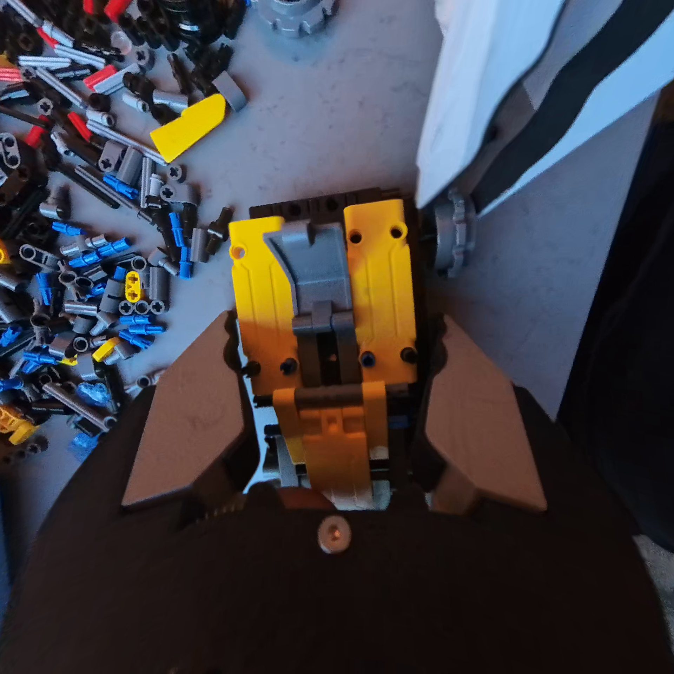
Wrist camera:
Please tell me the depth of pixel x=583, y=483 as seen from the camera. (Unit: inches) about 2.4 in
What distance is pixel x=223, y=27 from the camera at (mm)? about 132 mm
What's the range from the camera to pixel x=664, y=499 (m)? about 0.191 m
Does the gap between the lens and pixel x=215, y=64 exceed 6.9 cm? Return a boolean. true
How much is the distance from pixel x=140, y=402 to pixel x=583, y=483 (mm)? about 112 mm
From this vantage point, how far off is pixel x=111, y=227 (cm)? about 14.4 cm
